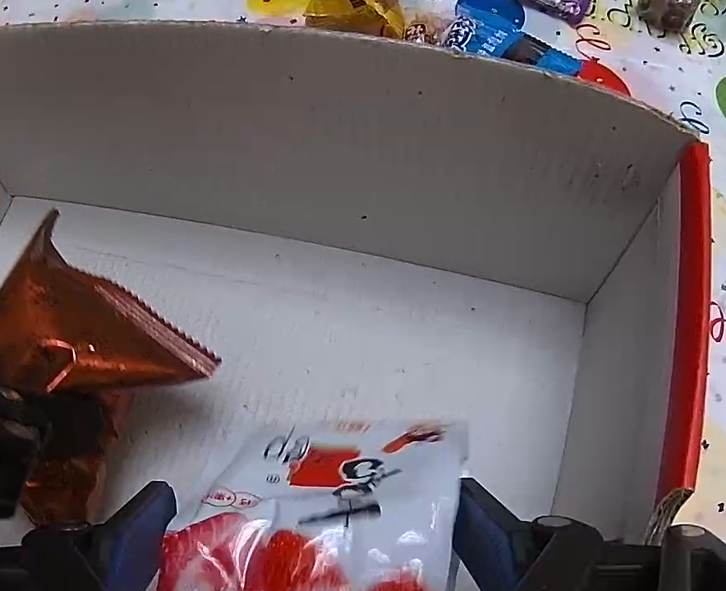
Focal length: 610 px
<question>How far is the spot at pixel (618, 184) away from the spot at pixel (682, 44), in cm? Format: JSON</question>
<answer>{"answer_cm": 20.7}</answer>
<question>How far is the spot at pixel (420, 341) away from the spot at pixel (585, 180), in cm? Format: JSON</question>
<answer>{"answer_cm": 9.1}</answer>
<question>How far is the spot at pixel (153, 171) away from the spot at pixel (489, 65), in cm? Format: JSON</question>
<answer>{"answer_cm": 14.0}</answer>
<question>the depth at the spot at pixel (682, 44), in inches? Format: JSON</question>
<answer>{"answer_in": 12.0}</answer>
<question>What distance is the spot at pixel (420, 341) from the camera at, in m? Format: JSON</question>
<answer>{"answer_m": 0.235}</answer>
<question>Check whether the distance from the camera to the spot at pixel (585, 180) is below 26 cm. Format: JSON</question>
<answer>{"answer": true}</answer>
